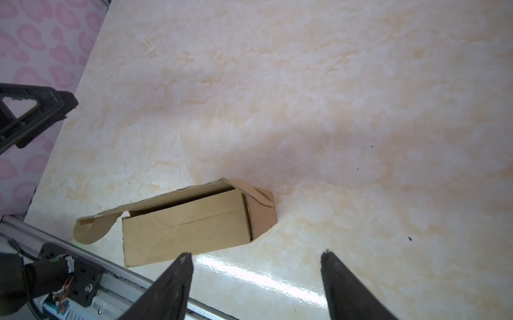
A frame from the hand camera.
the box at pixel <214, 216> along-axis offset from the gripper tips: 7 centimetres
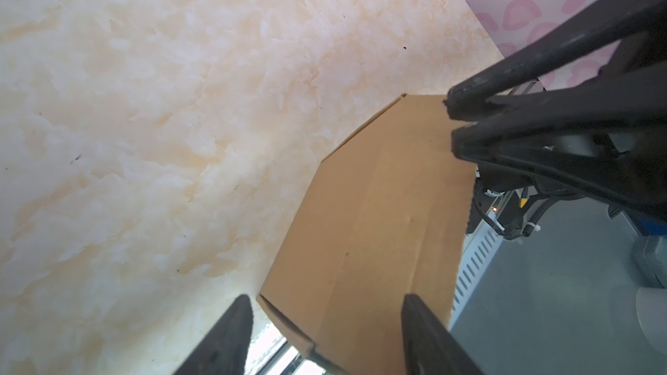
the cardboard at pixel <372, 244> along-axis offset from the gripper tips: 3 centimetres
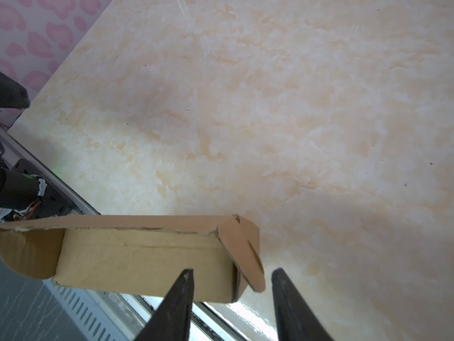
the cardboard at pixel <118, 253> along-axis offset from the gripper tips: 4 centimetres
